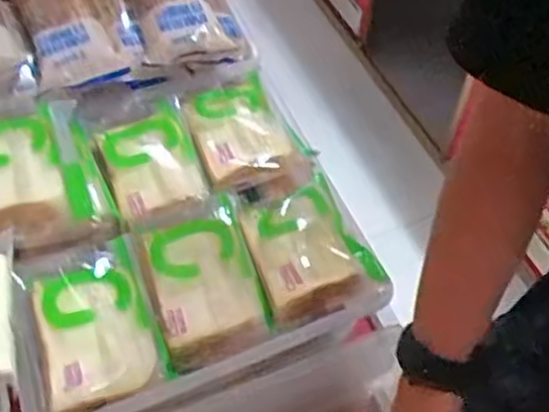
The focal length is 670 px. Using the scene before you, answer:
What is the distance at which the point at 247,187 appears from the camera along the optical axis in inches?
23.68

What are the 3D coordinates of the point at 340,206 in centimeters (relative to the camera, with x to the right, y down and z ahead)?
(5.6, 0.0, 56.7)

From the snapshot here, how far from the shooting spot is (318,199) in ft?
1.85

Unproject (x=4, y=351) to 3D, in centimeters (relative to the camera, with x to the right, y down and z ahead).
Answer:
(-18.7, 10.0, 47.6)

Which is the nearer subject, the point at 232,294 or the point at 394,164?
the point at 232,294

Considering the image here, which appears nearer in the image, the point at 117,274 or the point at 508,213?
the point at 508,213

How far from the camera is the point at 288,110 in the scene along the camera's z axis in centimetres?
163.4

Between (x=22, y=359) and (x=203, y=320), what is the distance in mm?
132

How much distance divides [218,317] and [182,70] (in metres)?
0.25

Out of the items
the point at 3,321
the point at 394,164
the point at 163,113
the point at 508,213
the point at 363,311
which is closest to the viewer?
the point at 508,213

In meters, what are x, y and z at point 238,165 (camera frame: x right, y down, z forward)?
(-0.032, -0.036, 0.595)

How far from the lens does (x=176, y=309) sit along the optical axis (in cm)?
53.0

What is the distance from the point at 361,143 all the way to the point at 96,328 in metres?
1.26

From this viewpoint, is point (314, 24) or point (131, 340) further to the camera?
point (314, 24)

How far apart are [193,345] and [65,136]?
0.22 m

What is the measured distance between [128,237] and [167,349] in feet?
0.32

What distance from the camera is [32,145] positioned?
0.57 m

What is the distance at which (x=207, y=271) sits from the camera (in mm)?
544

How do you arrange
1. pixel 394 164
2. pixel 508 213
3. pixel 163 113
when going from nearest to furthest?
pixel 508 213
pixel 163 113
pixel 394 164

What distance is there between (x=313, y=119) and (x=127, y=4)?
1041mm

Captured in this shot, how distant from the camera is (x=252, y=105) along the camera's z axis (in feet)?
2.04

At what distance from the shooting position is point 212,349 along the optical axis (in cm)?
52.9

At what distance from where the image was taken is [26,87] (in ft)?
1.97
